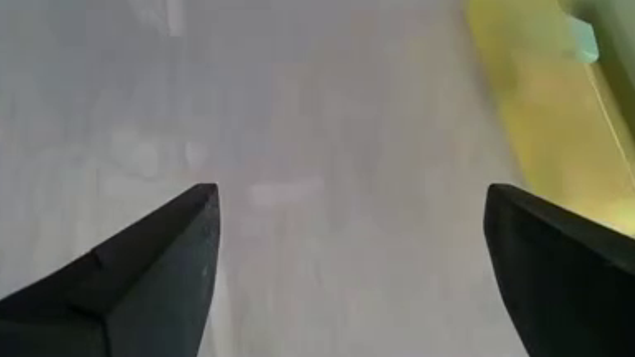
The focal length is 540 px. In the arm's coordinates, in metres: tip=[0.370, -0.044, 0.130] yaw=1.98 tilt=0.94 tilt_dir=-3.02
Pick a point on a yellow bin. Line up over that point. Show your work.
Yellow bin: at (629, 73)
Where the gripper would land: (205, 319)
Offset right in the image ≈ 0.276 m
Offset up in the image ≈ 0.174 m
Image right, in the arm's axes = (cos(yaw), sin(yaw)) = (cos(1.98), sin(1.98)) = (-0.398, 0.917)
Image up, in the arm's axes = (-sin(yaw), cos(yaw)) = (-0.917, -0.398)
Move = offset right × image right + offset up × image up = 0.276 × (-0.398, 0.917) + 0.174 × (-0.917, -0.398) = (-0.269, 0.184) m
Goal = tip + move = (0.370, -0.044) + (-0.269, 0.184) = (0.101, 0.140) m
Length of the move = √((-0.269)² + 0.184²) = 0.326 m
Lined up already (within 0.02 m)? 0.326 ≥ 0.02, so no
